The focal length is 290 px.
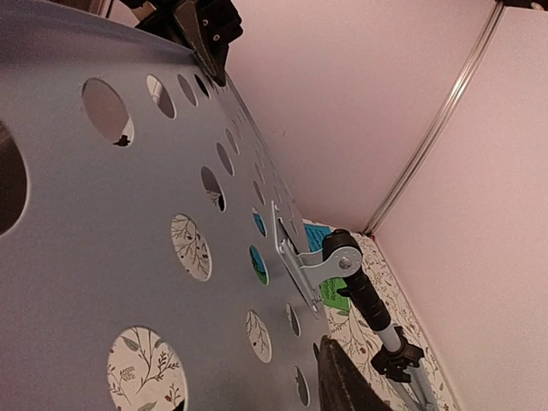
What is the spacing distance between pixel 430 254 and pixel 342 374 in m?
0.804

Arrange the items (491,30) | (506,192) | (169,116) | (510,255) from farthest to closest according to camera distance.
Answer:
1. (491,30)
2. (506,192)
3. (510,255)
4. (169,116)

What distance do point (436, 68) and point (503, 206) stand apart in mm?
454

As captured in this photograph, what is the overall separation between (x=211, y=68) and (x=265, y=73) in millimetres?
555

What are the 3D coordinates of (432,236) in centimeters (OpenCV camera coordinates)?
(45.3, 9.4, 75.4)

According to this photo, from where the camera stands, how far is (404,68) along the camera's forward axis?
0.723 meters

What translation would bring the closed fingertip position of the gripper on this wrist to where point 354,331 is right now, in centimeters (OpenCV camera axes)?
(16.9, 22.1, 47.6)

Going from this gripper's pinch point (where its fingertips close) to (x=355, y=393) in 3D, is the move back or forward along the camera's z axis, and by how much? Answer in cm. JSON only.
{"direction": "back", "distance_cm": 3.3}

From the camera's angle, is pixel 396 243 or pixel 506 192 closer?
pixel 506 192

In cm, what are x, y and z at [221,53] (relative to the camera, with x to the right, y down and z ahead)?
(-4.7, -13.1, 22.9)

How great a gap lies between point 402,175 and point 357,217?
0.218 m

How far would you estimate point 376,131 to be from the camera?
0.828 m

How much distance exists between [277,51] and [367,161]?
435 millimetres

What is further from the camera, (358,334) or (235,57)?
(235,57)

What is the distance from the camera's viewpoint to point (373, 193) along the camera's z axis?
95.7cm

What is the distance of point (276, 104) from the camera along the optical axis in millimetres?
750

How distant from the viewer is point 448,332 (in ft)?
1.973

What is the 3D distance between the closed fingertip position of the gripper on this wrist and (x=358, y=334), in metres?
0.552

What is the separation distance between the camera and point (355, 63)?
707 mm

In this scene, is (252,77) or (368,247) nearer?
(252,77)

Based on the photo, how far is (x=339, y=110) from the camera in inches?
30.75

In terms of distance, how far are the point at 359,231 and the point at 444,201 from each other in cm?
36.4

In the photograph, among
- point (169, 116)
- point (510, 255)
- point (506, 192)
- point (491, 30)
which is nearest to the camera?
point (169, 116)

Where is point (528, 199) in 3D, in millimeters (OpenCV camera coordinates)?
(584, -9, 497)

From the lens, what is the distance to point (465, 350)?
1.761 ft

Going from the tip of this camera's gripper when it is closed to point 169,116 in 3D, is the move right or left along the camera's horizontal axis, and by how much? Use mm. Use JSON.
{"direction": "left", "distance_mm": 47}

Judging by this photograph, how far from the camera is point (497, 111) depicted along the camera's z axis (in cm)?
62.0
